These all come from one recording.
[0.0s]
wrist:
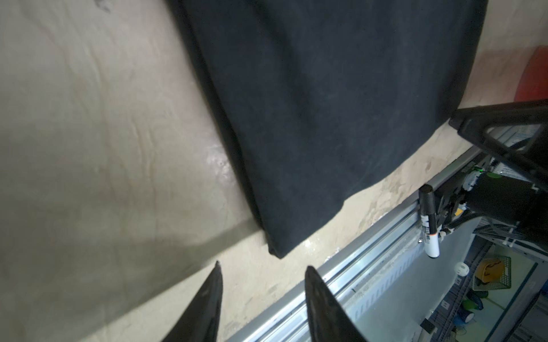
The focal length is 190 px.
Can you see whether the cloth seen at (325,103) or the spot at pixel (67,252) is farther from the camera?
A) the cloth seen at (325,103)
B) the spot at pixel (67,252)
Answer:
A) the cloth seen at (325,103)
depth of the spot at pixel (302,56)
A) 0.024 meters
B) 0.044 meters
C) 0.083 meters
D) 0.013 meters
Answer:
C) 0.083 meters
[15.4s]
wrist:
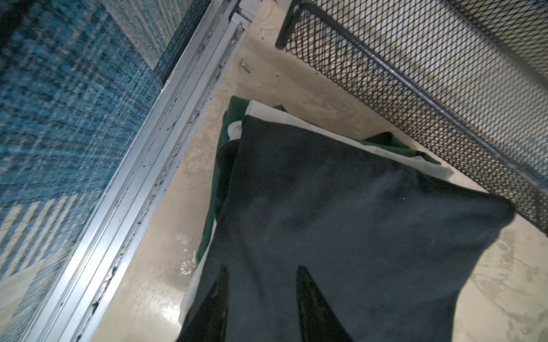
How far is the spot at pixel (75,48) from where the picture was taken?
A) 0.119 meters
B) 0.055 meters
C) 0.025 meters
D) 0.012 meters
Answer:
A) 0.119 meters
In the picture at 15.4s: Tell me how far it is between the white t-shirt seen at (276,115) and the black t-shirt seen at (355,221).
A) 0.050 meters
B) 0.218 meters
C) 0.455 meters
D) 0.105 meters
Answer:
D) 0.105 meters
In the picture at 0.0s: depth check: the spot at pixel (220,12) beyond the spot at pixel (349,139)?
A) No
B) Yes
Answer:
A) No
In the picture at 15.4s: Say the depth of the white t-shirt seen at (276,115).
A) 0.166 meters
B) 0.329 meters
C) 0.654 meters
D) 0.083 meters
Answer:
A) 0.166 meters
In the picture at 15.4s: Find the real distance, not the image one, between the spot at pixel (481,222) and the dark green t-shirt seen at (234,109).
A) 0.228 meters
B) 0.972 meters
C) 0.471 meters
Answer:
A) 0.228 meters
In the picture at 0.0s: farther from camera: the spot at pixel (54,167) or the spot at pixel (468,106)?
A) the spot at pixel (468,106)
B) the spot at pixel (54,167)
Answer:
A) the spot at pixel (468,106)
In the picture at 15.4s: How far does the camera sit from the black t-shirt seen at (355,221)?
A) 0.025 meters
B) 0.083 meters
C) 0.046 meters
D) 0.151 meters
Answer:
D) 0.151 meters
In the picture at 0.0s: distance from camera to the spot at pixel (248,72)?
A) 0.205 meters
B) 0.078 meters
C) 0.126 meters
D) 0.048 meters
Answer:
B) 0.078 meters
